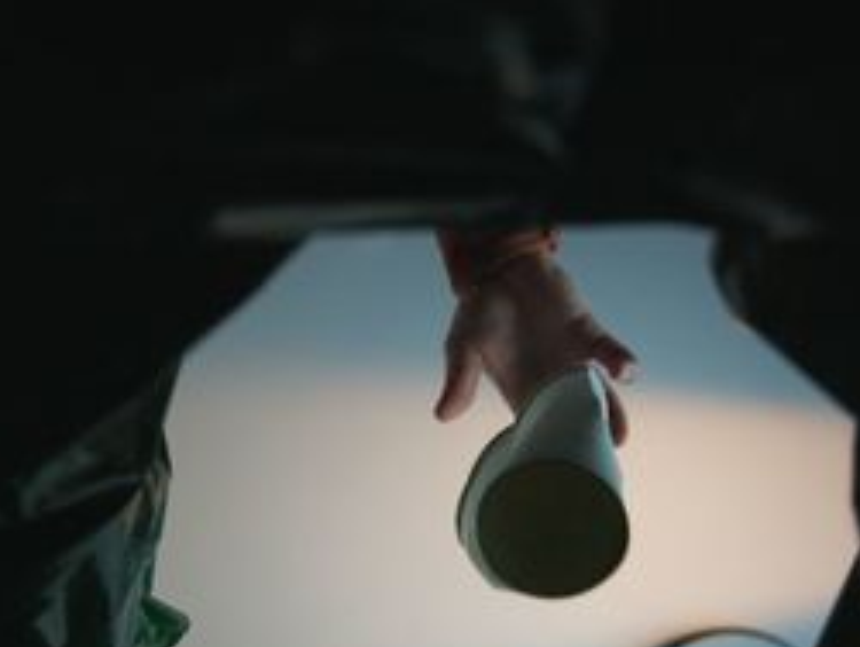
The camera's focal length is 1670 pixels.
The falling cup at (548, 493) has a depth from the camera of 64.7 cm.
